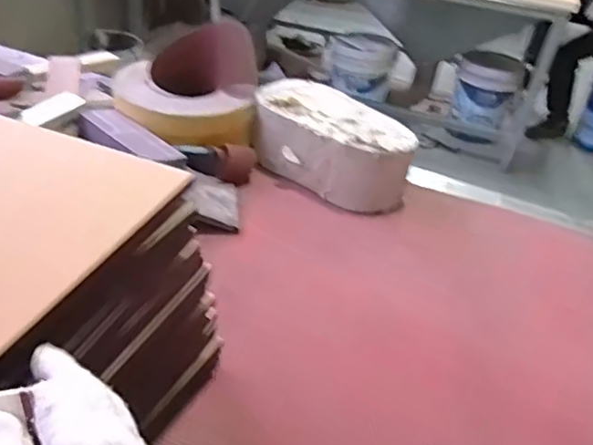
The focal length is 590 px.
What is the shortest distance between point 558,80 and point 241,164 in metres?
2.047

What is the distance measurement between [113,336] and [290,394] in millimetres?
382

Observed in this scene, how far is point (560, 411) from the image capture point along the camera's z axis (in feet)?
2.332

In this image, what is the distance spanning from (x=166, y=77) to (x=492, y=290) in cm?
64.0

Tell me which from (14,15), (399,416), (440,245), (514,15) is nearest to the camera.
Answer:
(399,416)

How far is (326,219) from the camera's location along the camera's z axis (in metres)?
0.950

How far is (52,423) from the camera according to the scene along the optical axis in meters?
0.273

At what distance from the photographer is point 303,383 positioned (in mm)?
777

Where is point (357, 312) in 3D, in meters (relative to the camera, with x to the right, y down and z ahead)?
(0.084, 0.125, 0.825)

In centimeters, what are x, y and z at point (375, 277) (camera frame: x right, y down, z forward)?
(11.5, 8.1, 86.7)

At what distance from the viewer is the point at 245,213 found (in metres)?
0.915

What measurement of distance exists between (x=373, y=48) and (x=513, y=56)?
1.875 feet

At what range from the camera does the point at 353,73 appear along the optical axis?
252.6 cm

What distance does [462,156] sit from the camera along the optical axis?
249.5cm

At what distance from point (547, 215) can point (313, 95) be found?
45.7cm

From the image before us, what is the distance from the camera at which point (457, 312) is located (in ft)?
2.710

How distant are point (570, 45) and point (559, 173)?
0.522m

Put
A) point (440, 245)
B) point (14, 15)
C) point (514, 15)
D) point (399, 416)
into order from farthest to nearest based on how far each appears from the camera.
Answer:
point (514, 15), point (14, 15), point (440, 245), point (399, 416)

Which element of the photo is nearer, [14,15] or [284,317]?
[284,317]

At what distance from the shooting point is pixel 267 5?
246.9 centimetres

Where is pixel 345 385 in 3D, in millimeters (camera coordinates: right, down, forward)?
(64, 215, 779)

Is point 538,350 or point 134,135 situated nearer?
point 538,350

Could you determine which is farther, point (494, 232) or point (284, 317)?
point (494, 232)
